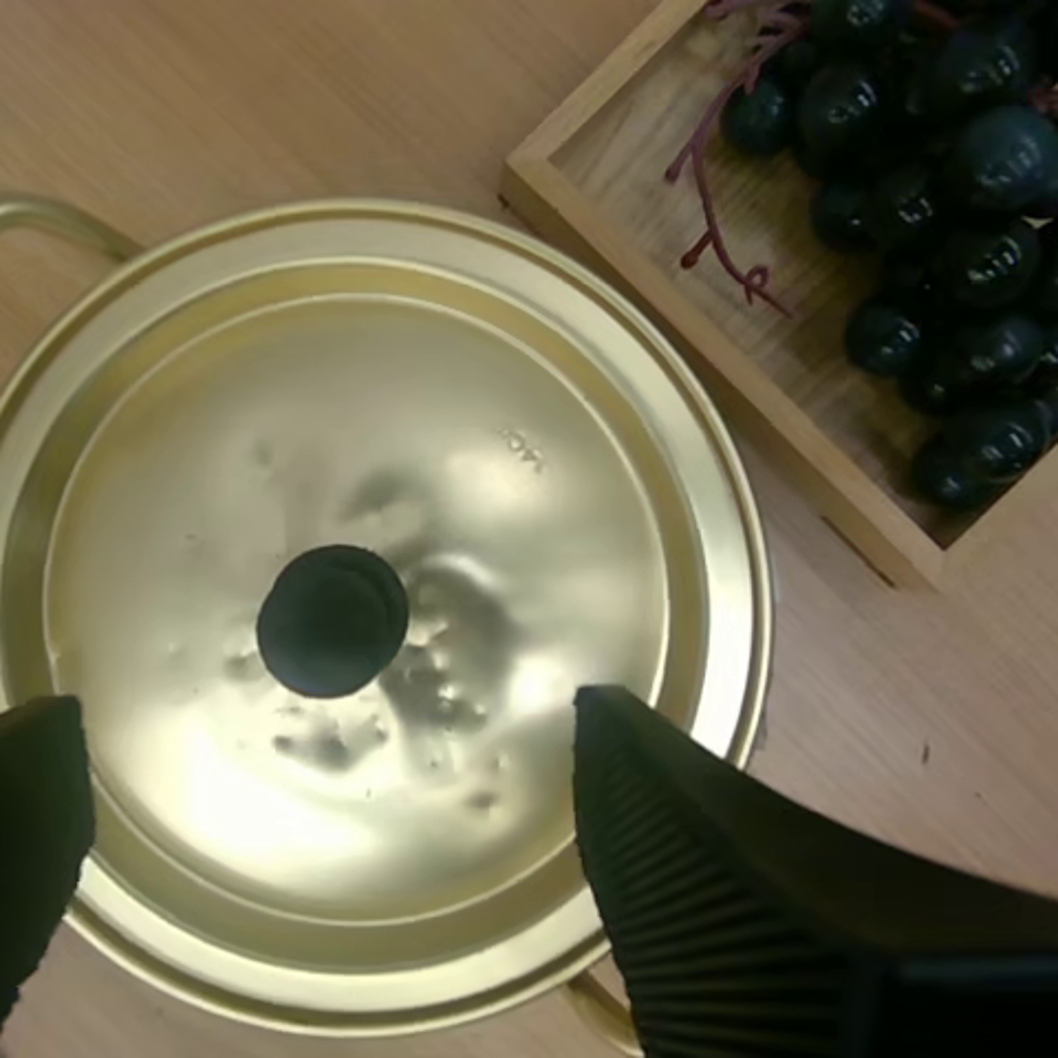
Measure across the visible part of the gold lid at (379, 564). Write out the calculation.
True size ≈ 17.1 cm
Edges: (97, 947), (591, 279)
Size in the image = √((591 - 97)² + (947 - 279)²) = 831 px
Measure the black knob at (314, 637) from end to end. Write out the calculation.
True size ≈ 3.1 cm
Edges: (274, 678), (388, 564)
Size in the image = √((388 - 274)² + (678 - 564)²) = 161 px
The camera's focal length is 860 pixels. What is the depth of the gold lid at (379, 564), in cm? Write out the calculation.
Depth = focal length × true size / size in the image = 860 × 17.1 / 831 = 17.7 cm
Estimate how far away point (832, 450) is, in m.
0.222
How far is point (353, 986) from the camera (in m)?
0.177
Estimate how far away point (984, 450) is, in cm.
20.2
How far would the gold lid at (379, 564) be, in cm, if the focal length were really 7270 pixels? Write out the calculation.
Depth = focal length × true size / size in the image = 7270 × 17.1 / 831 = 149.6 cm
